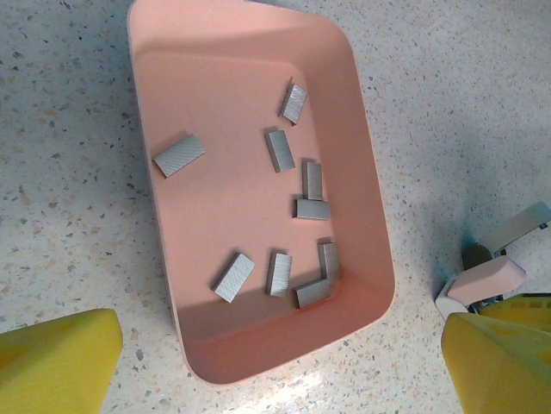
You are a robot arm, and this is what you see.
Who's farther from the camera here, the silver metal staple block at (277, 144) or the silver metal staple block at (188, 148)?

silver metal staple block at (277, 144)

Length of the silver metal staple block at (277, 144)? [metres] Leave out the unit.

0.026

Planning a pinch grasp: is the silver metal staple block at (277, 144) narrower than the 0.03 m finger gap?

yes

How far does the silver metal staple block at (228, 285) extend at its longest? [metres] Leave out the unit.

0.026

